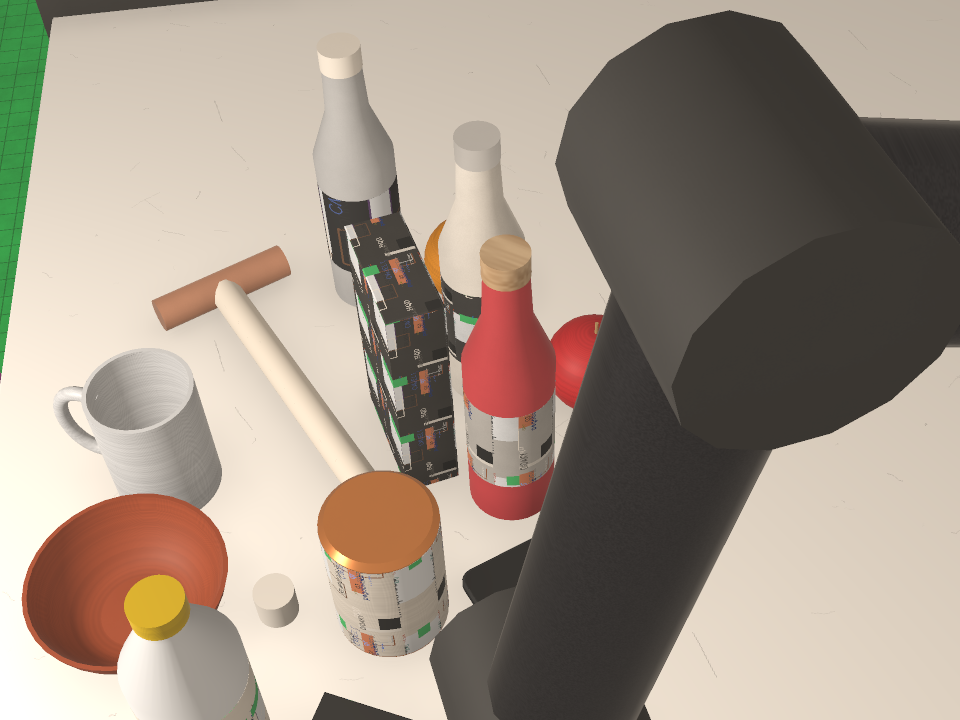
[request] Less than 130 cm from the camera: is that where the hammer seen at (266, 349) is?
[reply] Yes.
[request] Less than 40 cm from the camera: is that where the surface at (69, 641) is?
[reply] No.
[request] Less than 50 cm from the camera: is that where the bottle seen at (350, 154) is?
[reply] No.
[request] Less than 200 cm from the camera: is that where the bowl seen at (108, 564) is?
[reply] Yes.
